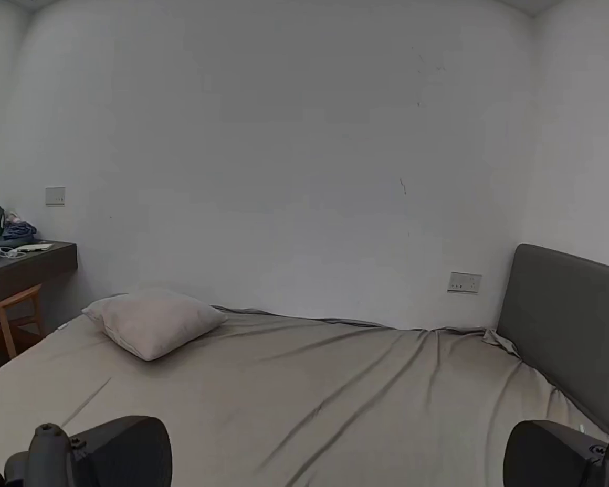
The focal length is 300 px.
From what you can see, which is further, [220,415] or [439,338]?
[439,338]

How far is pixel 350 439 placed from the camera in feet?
1.963

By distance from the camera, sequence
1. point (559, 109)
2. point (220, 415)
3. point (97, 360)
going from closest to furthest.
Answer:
point (220, 415)
point (97, 360)
point (559, 109)

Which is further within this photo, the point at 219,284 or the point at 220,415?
the point at 219,284

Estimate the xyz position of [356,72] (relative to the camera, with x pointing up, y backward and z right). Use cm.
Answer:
(76.4, -118.3, 20.6)

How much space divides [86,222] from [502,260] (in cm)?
213.6

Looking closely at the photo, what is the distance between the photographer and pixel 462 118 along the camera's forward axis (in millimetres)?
1172

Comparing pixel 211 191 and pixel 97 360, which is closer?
pixel 97 360

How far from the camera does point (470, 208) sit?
1229 millimetres

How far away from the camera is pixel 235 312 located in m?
1.328

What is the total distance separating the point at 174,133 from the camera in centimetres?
125.1

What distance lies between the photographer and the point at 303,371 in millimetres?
896

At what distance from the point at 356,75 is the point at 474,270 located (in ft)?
3.480

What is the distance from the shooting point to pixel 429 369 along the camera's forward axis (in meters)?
0.942

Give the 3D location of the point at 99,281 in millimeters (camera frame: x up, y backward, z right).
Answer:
(-169, -1365, -1105)

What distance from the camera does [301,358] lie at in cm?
97.7

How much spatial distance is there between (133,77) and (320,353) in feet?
5.120

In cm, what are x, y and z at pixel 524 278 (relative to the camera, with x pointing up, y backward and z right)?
(-14.2, -112.6, 101.9)

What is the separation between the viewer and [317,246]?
1297 millimetres

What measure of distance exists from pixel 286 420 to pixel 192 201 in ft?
3.292

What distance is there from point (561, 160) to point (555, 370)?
929mm

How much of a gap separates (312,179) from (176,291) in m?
0.818

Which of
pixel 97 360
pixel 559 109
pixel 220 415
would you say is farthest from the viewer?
pixel 559 109
